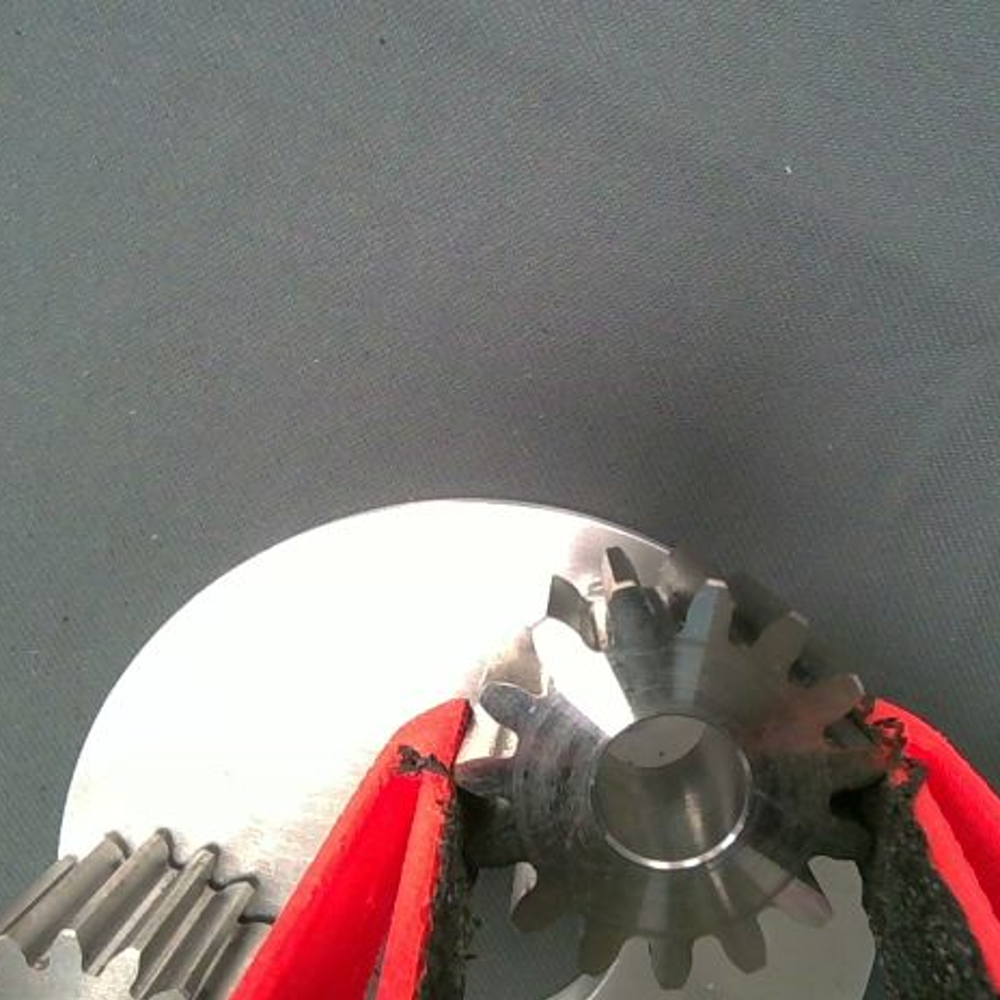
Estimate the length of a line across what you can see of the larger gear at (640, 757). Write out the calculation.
True span ≈ 3.8 cm
Endpoints: (497, 661), (812, 874)
Span in pixels = √((812 - 497)² + (874 - 661)²) = 380 px
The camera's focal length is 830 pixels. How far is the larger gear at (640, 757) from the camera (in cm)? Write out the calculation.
Depth = focal length × true span / span in pixels = 830 × 3.8 / 380 = 8.3 cm
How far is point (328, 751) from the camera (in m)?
0.13
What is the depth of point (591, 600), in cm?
9.1
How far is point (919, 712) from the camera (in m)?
0.14
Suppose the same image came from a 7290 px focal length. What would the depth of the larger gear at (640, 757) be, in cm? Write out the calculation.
Depth = focal length × true span / span in pixels = 7290 × 3.8 / 380 = 72.9 cm
